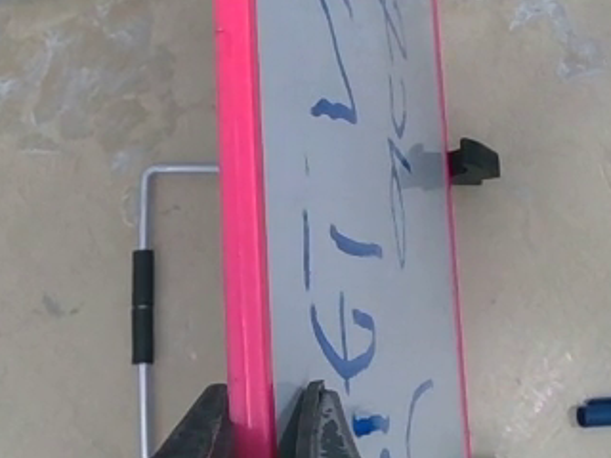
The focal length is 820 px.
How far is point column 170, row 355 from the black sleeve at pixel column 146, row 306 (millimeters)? My estimate is 26 millimeters.
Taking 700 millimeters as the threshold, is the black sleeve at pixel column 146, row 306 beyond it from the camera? Nope.
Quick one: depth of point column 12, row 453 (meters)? Maybe 0.37 meters.
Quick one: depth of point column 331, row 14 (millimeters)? Its depth is about 185 millimeters.
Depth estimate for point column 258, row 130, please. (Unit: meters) It's about 0.13 meters away.
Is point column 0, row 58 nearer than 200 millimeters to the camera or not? Nope.
